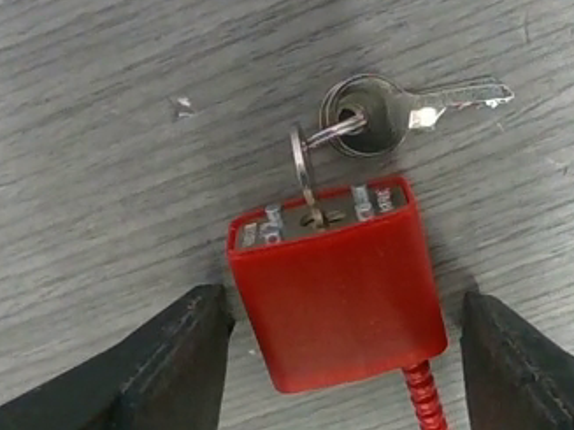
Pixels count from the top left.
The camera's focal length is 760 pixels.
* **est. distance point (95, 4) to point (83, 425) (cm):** 8
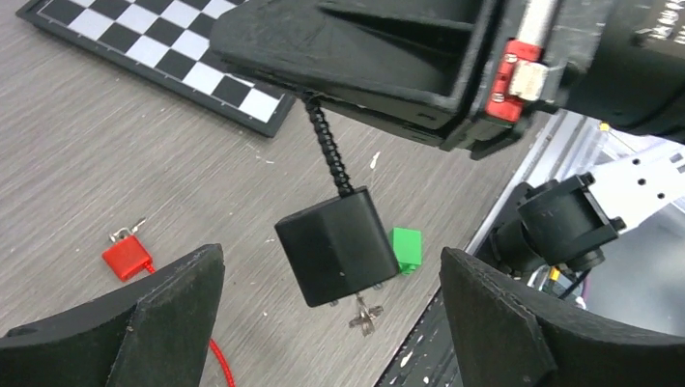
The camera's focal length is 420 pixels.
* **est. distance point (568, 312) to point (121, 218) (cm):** 42
